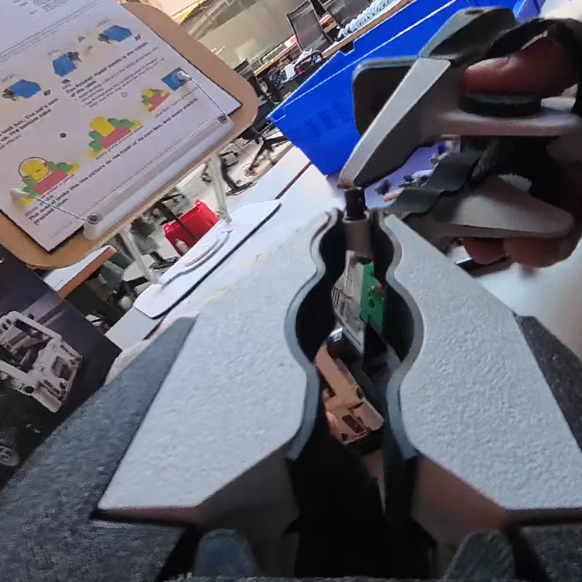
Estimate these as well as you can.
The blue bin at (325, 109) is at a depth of 57.4 centimetres.
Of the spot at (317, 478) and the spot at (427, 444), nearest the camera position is the spot at (427, 444).
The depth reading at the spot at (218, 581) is 5.7 centimetres.
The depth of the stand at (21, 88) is 62.4 centimetres.
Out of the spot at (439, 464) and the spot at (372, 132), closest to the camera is the spot at (439, 464).
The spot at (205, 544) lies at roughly 6.3 centimetres from the camera.
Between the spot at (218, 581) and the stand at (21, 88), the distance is 69.2 centimetres.
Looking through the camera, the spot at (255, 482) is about 7.0 centimetres away.
